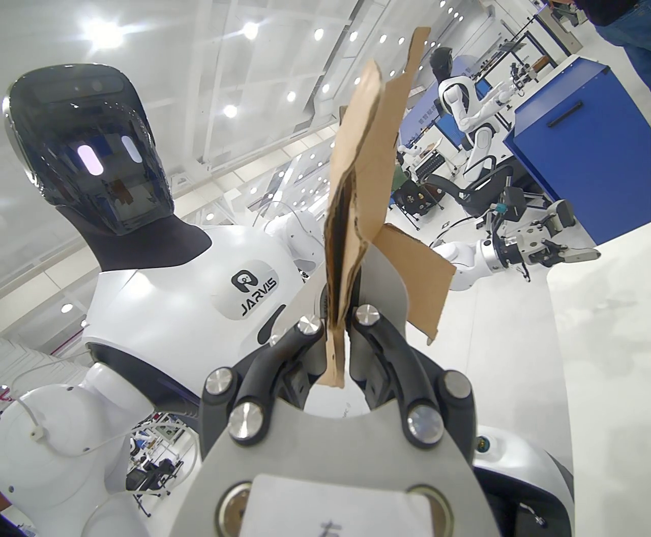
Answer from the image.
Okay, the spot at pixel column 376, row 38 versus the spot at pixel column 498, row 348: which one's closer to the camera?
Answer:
spot at pixel column 498, row 348
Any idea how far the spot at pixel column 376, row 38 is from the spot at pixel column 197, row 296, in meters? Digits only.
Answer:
7.03
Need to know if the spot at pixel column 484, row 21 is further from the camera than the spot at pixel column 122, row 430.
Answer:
Yes
